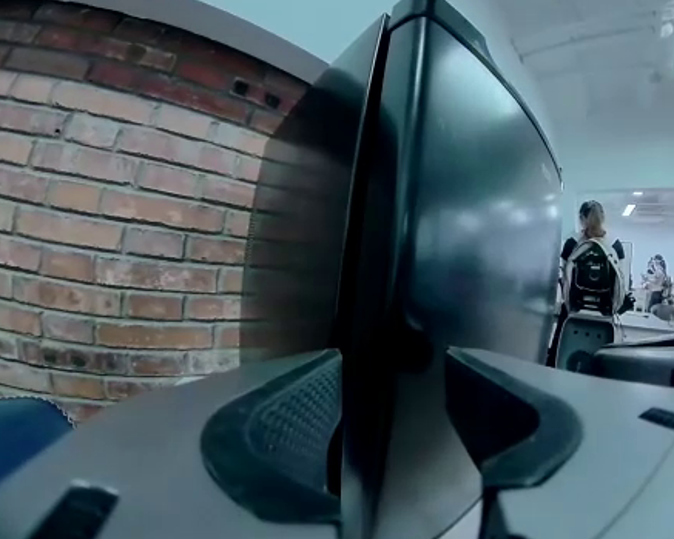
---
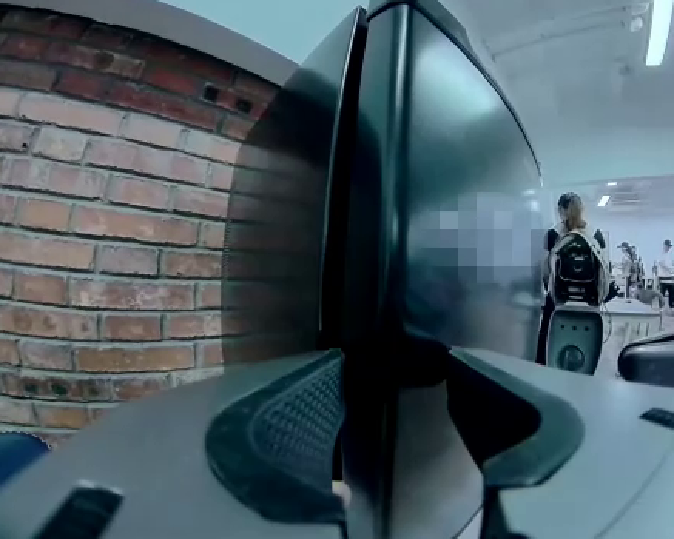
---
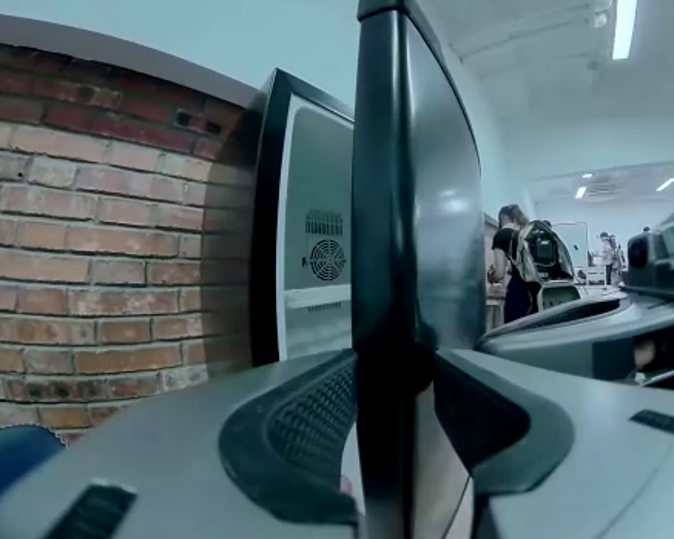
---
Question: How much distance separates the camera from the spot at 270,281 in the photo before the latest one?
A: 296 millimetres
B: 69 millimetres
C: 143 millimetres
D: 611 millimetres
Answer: C: 143 millimetres

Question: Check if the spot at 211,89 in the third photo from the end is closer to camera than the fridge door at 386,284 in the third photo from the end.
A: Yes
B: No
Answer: B: No

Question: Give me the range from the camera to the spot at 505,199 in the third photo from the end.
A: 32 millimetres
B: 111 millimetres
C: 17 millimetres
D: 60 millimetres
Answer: B: 111 millimetres

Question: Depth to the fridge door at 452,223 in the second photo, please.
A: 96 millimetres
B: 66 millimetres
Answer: A: 96 millimetres

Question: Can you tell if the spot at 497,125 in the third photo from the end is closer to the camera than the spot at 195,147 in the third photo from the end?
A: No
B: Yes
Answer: B: Yes

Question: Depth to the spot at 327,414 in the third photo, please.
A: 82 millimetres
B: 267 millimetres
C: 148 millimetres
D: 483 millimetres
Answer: A: 82 millimetres

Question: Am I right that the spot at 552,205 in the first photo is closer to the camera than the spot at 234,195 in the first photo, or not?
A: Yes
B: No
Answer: A: Yes

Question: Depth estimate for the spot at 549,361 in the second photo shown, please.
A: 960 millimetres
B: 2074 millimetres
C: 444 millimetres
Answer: A: 960 millimetres

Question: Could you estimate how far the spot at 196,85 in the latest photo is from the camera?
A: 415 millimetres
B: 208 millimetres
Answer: A: 415 millimetres

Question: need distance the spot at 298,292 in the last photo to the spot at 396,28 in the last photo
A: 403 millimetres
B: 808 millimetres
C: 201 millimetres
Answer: A: 403 millimetres

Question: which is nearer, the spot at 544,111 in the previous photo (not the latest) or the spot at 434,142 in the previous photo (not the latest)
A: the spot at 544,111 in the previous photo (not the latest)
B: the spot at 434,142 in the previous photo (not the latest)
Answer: B: the spot at 434,142 in the previous photo (not the latest)

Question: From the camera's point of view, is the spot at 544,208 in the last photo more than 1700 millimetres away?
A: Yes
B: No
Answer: A: Yes

